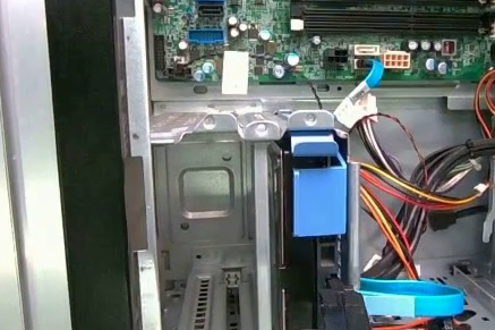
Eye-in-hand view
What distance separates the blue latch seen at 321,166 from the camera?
169 millimeters
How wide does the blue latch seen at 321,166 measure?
20 millimeters
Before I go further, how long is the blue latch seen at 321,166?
39 millimeters
